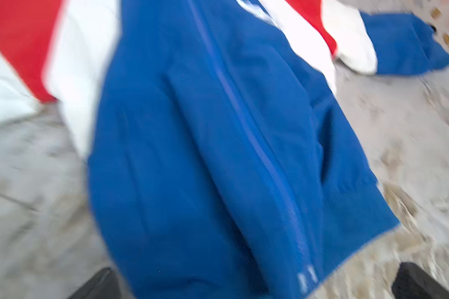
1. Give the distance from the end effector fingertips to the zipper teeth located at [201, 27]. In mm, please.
260 mm.
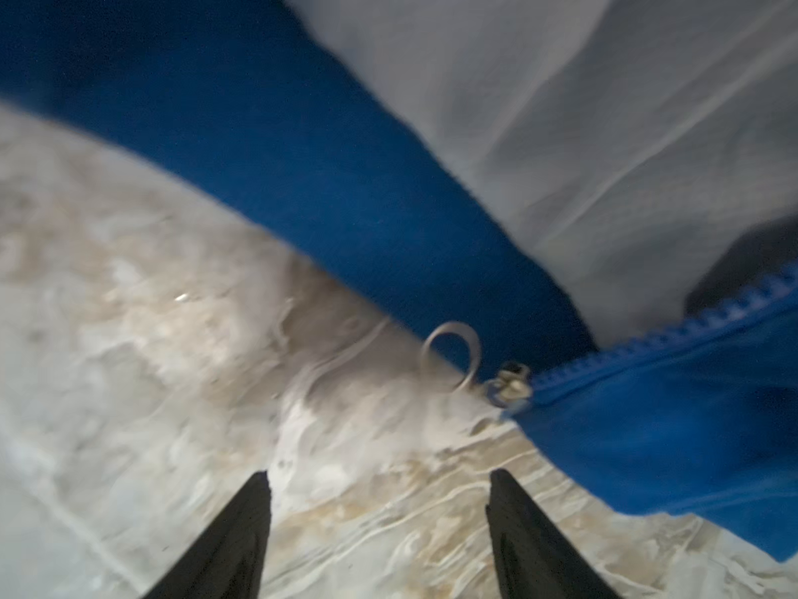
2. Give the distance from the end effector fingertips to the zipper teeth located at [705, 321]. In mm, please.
85 mm.
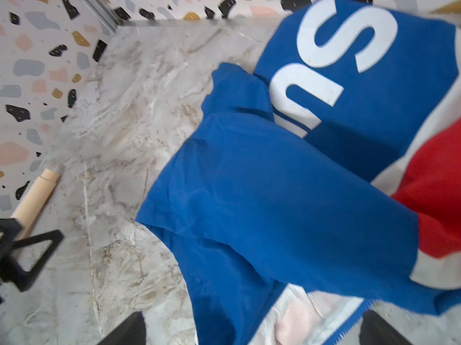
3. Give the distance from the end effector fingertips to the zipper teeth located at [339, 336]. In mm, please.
184 mm.
